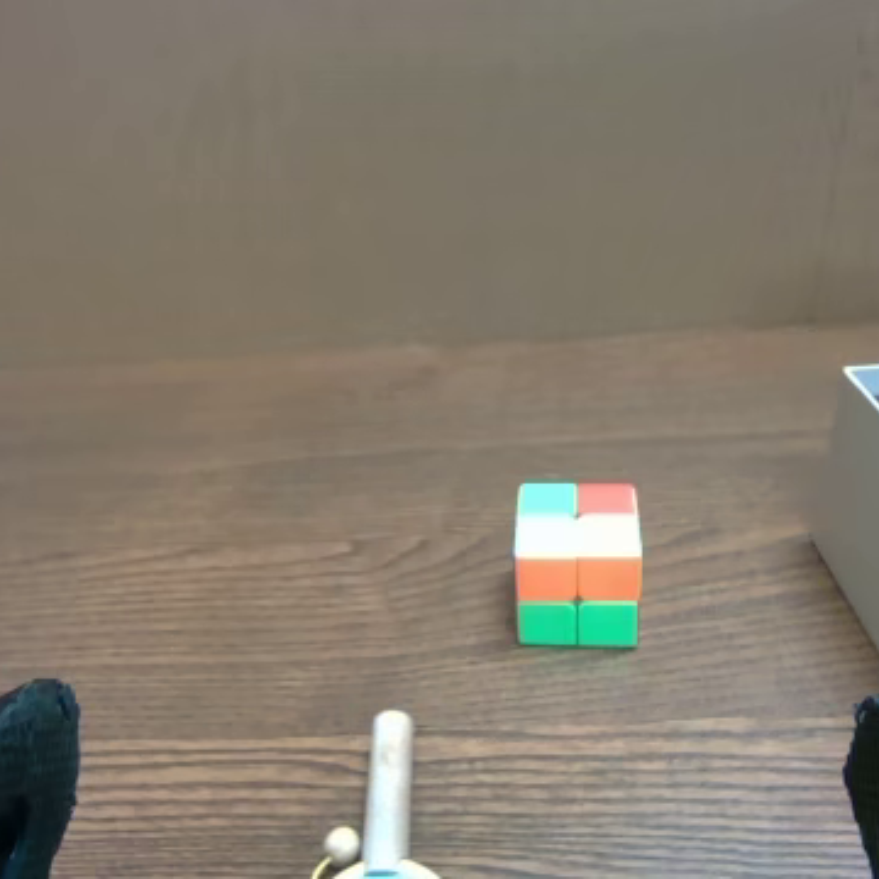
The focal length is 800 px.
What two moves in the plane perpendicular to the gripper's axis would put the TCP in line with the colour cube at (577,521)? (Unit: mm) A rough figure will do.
43 mm to the right / 97 mm down
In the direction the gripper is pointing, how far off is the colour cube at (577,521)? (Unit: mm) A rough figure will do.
203 mm
